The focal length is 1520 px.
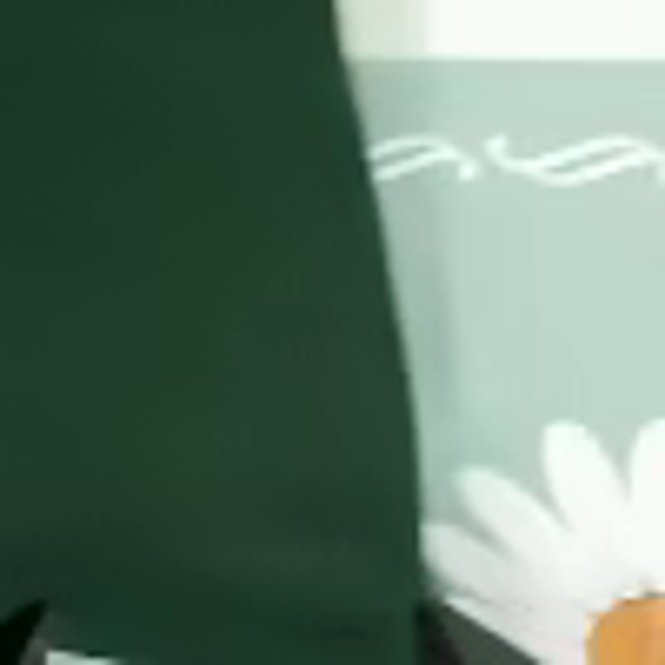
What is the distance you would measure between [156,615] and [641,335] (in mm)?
147

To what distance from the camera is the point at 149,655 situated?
1.256ft

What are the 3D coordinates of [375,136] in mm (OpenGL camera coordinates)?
(8, 37, -288)

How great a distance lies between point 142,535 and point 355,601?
2.09 inches

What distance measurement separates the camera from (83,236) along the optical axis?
1.043ft

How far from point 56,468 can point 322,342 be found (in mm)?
81

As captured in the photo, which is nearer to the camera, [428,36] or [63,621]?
[428,36]

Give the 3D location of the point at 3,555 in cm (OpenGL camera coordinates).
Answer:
(-8.3, -5.6, -37.8)

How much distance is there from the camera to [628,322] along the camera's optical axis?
0.292m

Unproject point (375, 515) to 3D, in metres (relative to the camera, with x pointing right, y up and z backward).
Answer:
(0.009, -0.040, -0.334)

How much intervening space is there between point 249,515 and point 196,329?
48 millimetres

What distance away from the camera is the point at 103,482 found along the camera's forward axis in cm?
35.3

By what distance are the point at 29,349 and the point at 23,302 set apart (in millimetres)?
12

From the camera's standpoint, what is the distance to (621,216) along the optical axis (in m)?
0.281

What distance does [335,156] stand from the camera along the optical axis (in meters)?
0.291

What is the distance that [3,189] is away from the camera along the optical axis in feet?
1.041

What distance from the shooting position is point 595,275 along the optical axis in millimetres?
289

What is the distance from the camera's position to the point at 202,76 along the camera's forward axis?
29.0 cm

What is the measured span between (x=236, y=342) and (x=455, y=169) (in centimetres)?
6.4
